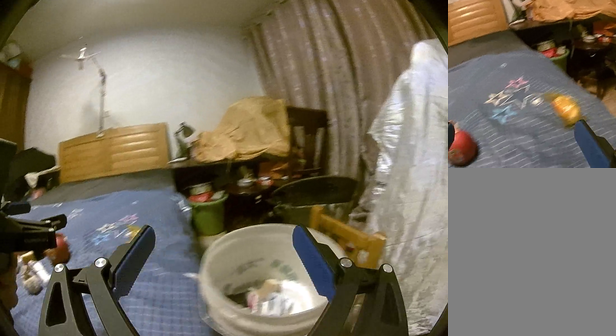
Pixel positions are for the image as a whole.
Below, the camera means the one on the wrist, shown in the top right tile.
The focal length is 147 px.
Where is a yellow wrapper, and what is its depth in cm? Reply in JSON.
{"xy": [566, 107], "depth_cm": 29.2}
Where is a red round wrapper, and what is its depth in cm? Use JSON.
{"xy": [463, 148], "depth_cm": 25.2}
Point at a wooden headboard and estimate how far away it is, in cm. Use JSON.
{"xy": [451, 25], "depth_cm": 161.0}
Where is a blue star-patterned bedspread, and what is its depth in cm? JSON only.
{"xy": [513, 164], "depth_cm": 23.5}
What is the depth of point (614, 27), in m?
1.046
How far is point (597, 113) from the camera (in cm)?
29.6
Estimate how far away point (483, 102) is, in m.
0.456
